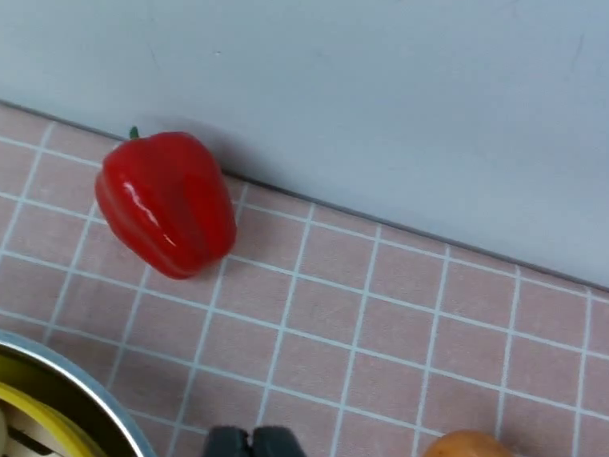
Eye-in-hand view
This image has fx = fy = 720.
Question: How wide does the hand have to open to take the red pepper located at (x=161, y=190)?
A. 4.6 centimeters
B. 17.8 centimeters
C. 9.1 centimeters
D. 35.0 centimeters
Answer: C

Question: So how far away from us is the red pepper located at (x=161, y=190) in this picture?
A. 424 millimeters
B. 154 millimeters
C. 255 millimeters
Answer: A

